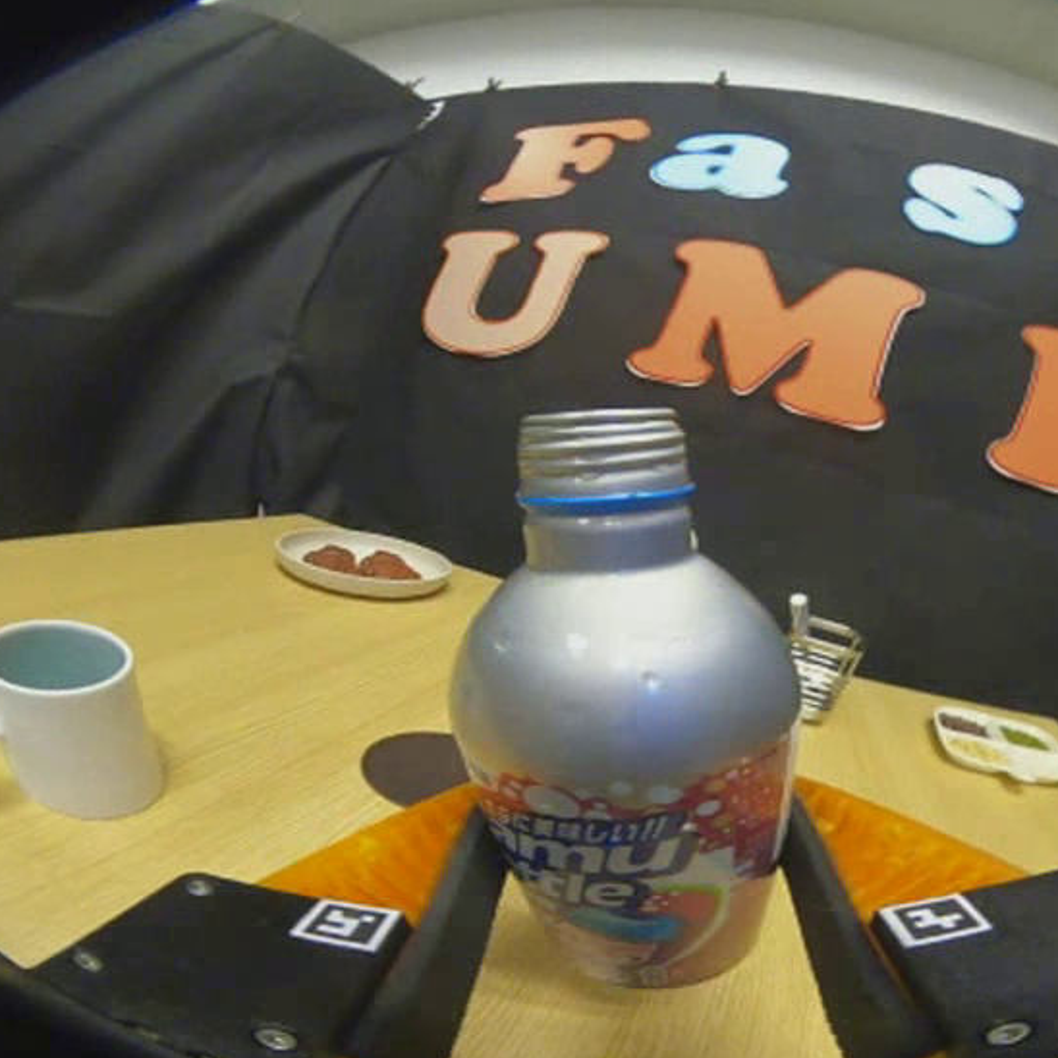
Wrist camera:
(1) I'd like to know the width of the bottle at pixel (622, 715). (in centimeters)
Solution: 6.0
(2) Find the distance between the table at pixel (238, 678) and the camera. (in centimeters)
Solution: 40.1
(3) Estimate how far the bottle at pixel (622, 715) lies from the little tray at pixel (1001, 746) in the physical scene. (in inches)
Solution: 27.7
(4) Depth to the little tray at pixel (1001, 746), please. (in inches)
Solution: 23.8
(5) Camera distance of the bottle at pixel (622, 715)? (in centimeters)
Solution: 9.2
